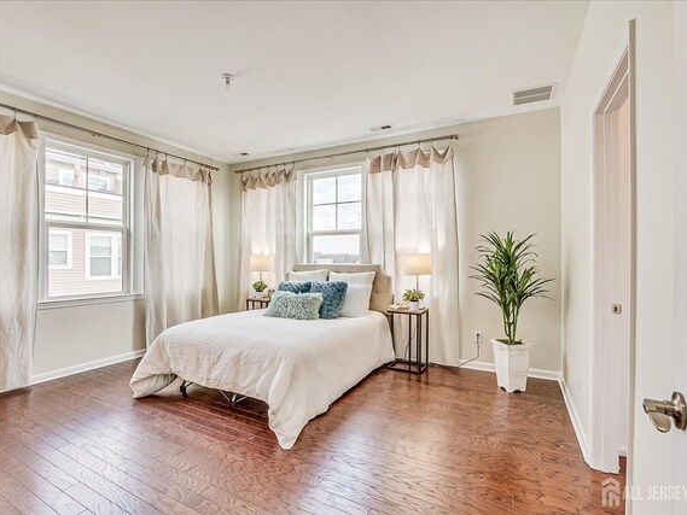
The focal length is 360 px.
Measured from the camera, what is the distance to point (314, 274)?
13.9 ft

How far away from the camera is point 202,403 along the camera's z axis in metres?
2.90

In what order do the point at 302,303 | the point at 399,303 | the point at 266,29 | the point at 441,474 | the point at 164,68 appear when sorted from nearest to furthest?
the point at 441,474
the point at 266,29
the point at 164,68
the point at 302,303
the point at 399,303

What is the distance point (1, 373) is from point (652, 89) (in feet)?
15.0

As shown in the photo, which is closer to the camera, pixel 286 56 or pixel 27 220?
pixel 286 56

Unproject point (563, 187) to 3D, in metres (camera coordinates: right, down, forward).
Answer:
(2.03, -0.65, 3.30)

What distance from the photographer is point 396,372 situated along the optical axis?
3.74 metres

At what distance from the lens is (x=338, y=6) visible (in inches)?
81.5

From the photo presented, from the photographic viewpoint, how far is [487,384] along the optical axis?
3.36 m

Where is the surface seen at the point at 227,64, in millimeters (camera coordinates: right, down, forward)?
(-870, -1449, 2673)

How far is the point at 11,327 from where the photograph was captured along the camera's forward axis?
3044mm

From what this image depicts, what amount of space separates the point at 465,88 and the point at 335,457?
3.05m

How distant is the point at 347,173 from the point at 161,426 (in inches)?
136

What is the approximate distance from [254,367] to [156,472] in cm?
81

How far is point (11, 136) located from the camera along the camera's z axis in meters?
3.10

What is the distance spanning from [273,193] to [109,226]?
2.02m

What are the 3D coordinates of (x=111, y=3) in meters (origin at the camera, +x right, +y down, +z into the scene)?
(-1.33, -1.46, 2.04)

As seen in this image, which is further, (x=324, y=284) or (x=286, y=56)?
(x=324, y=284)

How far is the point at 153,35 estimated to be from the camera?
2.34m

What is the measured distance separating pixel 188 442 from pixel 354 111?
314cm

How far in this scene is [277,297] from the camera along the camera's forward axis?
3643 mm

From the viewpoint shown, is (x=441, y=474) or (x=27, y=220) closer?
(x=441, y=474)

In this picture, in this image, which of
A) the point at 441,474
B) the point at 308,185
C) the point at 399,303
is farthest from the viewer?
the point at 308,185
